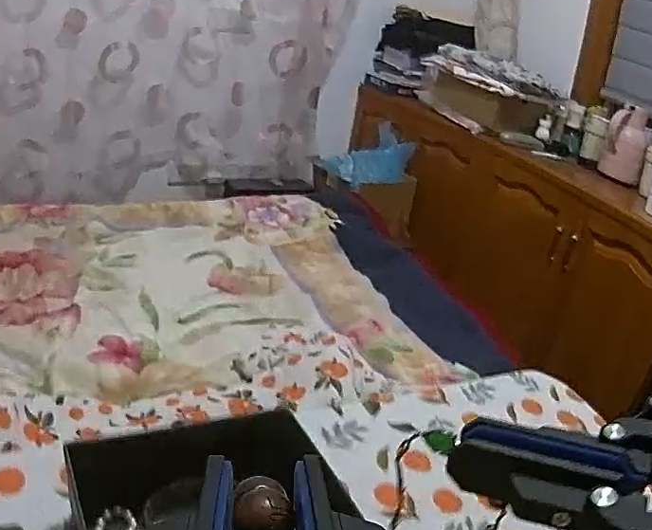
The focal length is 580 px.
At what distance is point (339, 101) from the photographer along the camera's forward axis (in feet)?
7.67

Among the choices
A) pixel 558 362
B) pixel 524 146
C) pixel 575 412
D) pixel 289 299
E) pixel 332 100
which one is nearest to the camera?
pixel 575 412

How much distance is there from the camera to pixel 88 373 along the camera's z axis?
79.3cm

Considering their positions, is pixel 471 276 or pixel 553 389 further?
pixel 471 276

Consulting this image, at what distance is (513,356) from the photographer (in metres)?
1.08

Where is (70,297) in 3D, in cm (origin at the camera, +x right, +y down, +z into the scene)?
(-45.8, 5.2, 97.9)

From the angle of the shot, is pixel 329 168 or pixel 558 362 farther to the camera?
pixel 329 168

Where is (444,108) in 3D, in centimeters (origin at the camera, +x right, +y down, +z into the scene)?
(41.9, -54.8, 196.0)

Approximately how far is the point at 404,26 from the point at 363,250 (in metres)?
1.23

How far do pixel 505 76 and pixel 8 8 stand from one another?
1.61m

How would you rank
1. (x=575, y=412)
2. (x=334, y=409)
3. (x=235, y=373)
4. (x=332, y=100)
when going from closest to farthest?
(x=334, y=409) < (x=575, y=412) < (x=235, y=373) < (x=332, y=100)

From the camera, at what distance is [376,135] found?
7.435ft

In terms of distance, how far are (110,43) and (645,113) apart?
1748mm

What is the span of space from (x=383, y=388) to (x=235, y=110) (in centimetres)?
157.8

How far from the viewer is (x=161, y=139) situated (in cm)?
205.1

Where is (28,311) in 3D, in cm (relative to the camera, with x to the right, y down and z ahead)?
(-51.0, 7.2, 91.1)

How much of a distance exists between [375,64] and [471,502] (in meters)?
2.20

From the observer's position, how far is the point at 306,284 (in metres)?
1.18

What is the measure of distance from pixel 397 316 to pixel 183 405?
0.52 m

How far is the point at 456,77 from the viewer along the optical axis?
1834mm

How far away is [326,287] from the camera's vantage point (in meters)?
1.18

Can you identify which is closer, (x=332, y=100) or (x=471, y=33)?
(x=471, y=33)

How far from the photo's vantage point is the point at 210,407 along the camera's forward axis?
74.8 cm
